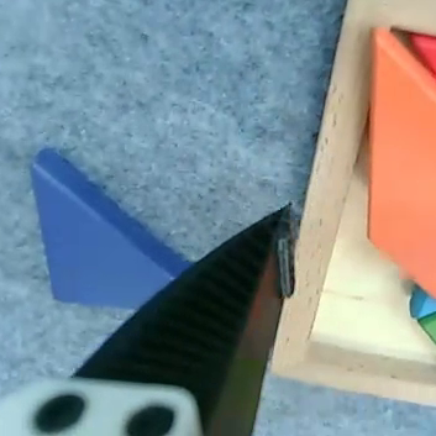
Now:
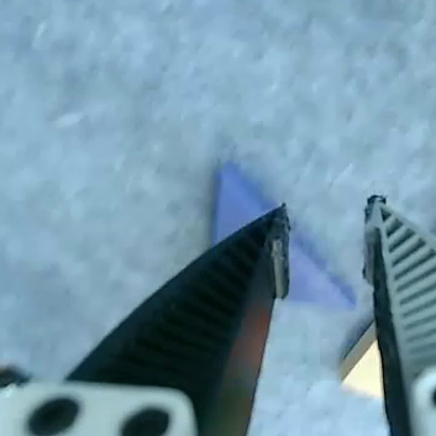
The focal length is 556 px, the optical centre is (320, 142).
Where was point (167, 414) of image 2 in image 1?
on the gripper
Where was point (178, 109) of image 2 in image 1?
out of view
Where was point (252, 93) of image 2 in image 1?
[31, 37]
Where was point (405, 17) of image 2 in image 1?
out of view
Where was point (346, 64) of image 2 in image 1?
out of view
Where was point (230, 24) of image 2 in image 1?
out of view
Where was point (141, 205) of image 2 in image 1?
out of view
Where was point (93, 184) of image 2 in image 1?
out of view
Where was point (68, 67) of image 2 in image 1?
out of view
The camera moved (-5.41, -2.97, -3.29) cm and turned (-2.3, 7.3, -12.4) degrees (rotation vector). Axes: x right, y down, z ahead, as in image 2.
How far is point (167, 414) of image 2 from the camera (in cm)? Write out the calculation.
Same point in image 1: it moves with the camera, so can't triangulate
Depth ~ 7.2 cm
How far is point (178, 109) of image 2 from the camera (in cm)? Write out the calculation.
Same point in image 1: out of view, so can't triangulate
Depth ~ 15.0 cm
